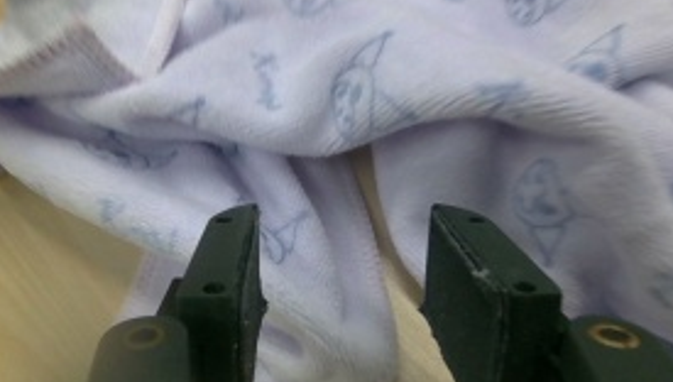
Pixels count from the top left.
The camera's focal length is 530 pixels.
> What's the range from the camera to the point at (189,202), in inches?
6.3 in.
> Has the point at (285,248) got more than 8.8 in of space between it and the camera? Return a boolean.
False
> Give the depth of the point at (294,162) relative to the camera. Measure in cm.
16.8 cm.
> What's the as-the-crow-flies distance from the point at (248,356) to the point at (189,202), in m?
0.092 m.
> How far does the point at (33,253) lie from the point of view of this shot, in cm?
17.2 cm.
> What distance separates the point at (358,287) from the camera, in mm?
146 mm.
